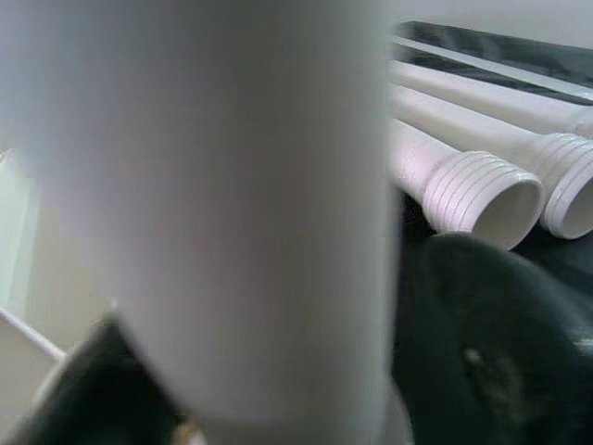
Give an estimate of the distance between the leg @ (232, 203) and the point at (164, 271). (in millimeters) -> 18mm
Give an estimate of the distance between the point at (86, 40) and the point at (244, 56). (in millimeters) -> 20mm
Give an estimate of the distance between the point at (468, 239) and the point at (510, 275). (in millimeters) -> 10mm
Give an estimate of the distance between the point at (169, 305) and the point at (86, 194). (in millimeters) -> 25mm
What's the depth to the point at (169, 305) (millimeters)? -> 63mm
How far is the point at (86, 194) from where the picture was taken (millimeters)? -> 65mm
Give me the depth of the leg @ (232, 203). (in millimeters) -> 55mm
